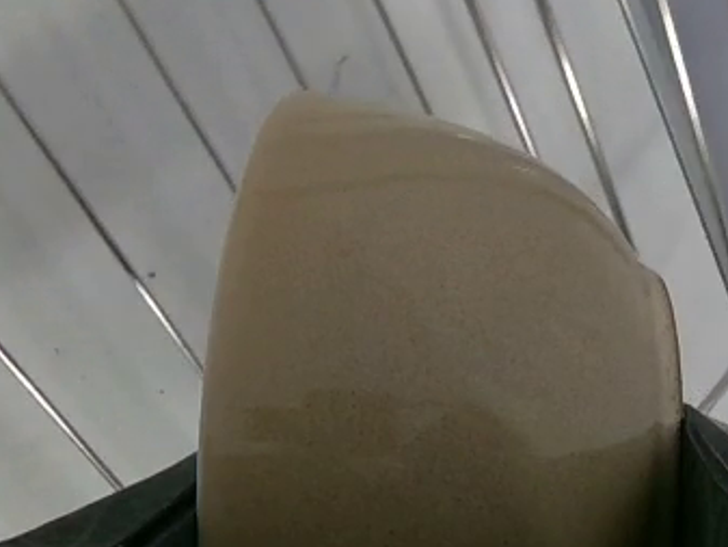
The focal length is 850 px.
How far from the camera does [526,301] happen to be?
11.1 centimetres

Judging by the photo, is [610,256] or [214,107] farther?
[214,107]

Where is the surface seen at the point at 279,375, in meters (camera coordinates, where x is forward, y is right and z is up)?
(0.102, -0.010, -0.012)

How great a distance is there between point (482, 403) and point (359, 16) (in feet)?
0.566

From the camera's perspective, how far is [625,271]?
0.121 m

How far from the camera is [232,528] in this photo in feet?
0.324

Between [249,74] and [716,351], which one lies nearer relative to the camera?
[249,74]

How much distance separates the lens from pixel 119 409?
0.228 metres

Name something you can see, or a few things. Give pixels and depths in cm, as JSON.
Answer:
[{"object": "tan-orange bowl", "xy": [426, 498], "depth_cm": 10.1}]

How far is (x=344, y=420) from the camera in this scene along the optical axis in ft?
0.334

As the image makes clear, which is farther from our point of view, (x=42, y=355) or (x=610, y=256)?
(x=42, y=355)

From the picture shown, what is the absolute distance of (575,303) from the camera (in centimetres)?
11.4

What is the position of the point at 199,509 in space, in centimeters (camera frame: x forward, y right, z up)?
(9.8, -1.8, -2.6)

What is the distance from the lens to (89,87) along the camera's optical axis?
0.216 m

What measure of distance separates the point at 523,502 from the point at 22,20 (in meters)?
0.163

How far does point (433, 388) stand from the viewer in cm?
10.5

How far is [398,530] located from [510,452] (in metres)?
0.017

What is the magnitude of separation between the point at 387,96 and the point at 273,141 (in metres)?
0.146
